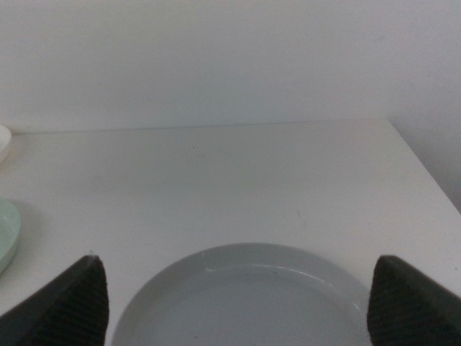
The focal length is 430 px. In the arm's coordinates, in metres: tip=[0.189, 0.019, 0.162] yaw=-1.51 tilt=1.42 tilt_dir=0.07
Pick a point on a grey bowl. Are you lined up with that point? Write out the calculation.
Grey bowl: at (238, 298)
Going straight down, the gripper lands: below the image
Error right in the image ~ 0.005 m
Error up in the image ~ 0.163 m
Image right, in the arm's axes = (cos(yaw), sin(yaw)) = (cos(-1.51), sin(-1.51)) = (0.061, -0.998)
Image up, in the arm's axes = (-sin(yaw), cos(yaw)) = (0.998, 0.061)
Move = error right * image right + error up * image up = 0.005 * (0.061, -0.998) + 0.163 * (0.998, 0.061) = (0.163, 0.005) m
Target = tip + move = (0.189, 0.019) + (0.163, 0.005) = (0.352, 0.024) m
Length of the move = sqrt(0.163**2 + 0.005**2) = 0.163 m
Lined up (within 0.02 m)? 0.163 >= 0.02, so no
